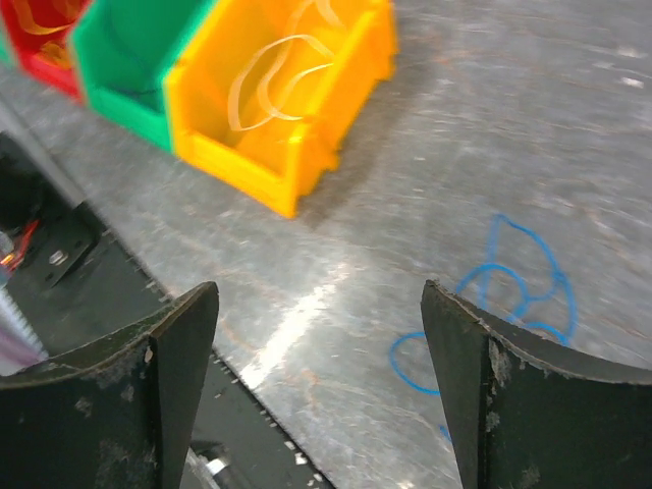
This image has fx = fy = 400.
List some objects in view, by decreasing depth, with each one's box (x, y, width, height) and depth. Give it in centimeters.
1. yellow rubber band: [39, 41, 33, 28]; 40.6 cm
2. red plastic bin: [0, 0, 92, 99]; 40.1 cm
3. green plastic bin: [72, 0, 145, 152]; 36.4 cm
4. yellow plastic bin: [164, 0, 233, 218]; 34.8 cm
5. blue rubber band: [389, 214, 189, 181]; 26.1 cm

